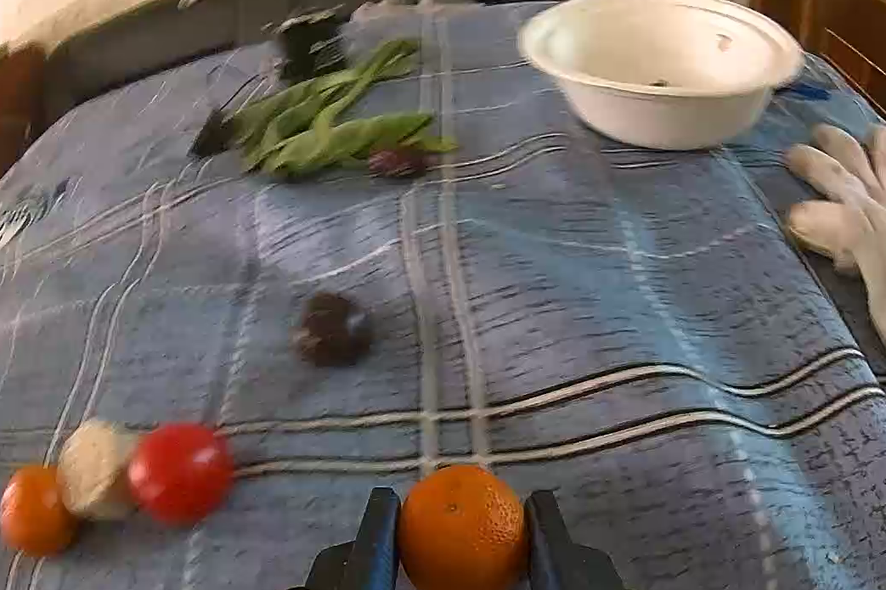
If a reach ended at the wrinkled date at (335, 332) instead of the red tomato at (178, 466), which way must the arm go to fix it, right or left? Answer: left
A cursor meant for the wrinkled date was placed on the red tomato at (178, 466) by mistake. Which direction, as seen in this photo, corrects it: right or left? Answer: right
